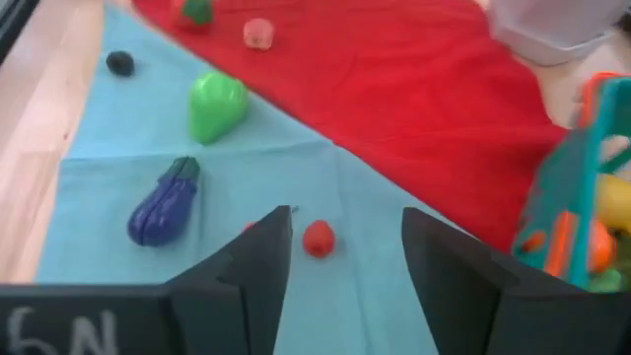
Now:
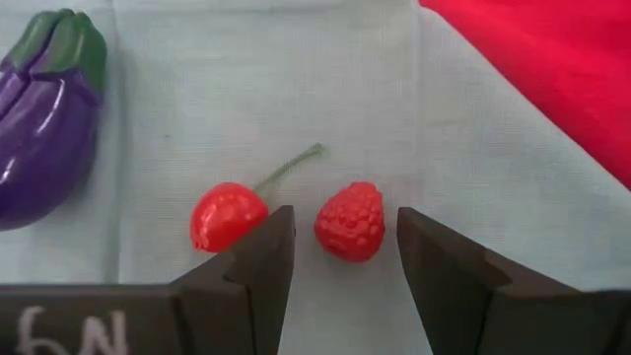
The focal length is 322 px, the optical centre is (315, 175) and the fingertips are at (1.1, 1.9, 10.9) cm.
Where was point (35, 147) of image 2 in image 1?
[169, 210]
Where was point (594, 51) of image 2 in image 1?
[420, 159]
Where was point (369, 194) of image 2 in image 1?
[324, 225]
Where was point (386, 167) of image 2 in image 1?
[329, 214]
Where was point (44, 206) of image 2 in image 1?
[168, 239]
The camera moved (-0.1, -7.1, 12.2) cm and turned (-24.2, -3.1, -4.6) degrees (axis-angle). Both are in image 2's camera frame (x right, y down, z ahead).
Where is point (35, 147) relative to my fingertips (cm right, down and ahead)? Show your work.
In image 1: (169, 210)
Lens distortion: small
Without the rotation = (169, 210) rotated by (24.2, 3.1, 4.6) degrees = (186, 59)
Parallax in x = 186 − 35 = 151 px
Pixels from centre = 186 − 315 = -129 px
Depth = (focal length × move right − pixels from centre × move ahead) / parallax = (322 × (-0.1) − (-129) × 12.2) / 151 = (-32.2 − (-1573.8)) / 151 = 1541.6 / 151 = 10.2 cm
Right of the camera = (x − centre x) × depth / focal length = (35 − 315) × 10.2 / 322 = -8.9 cm
Down from the camera = (y − centre y) × depth / focal length = (147 − 175) × 10.2 / 322 = -0.9 cm
From the fingertips = (right, down, depth) − fingertips = (-8.9, -0.9, 10.2) − (1.1, 1.9, 10.9) = (-10.0, -2.8, -0.7) cm
Would the fingertips close on that exact spot? no
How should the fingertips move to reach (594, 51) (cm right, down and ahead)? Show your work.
In image 1: (420, 159)
Lens distortion: small
Without the rotation = (420, 159) rotated by (24.2, 3.1, 4.6) degrees = (460, 20)
Parallax in x = 460 − 594 = -134 px
Pixels from centre = 460 − 315 = 145 px
Depth = (focal length × move right − pixels from centre × move ahead) / parallax = (322 × (-0.1) − 145 × 12.2) / (-134) = (-32.2 − 1769) / (-134) = -1801.2 / (-134) = 13.4 cm
Right of the camera ≈ 11.8 cm
Down from the camera ≈ -5.2 cm
From the fingertips = (right, down, depth) − fingertips = (11.8, -5.2, 13.4) − (1.1, 1.9, 10.9) = (10.7, -7.1, 2.5) cm
Would the fingertips close on that exact spot? no
